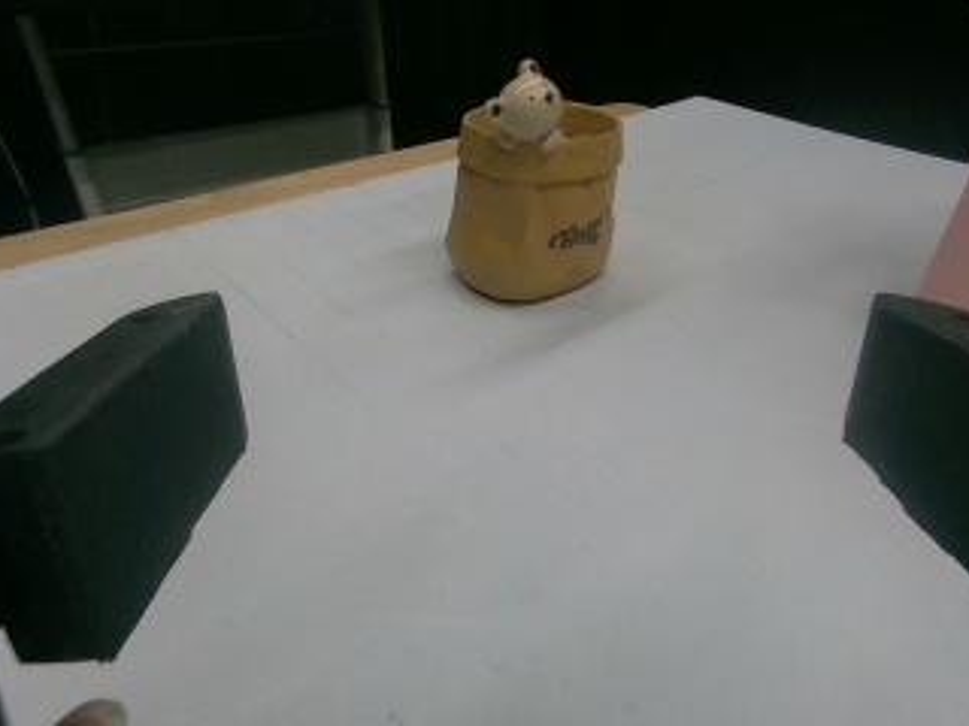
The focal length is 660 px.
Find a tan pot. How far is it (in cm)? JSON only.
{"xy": [531, 219], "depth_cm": 29.5}
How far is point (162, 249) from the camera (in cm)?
36.3
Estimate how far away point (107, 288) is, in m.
0.325
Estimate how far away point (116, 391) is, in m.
0.065
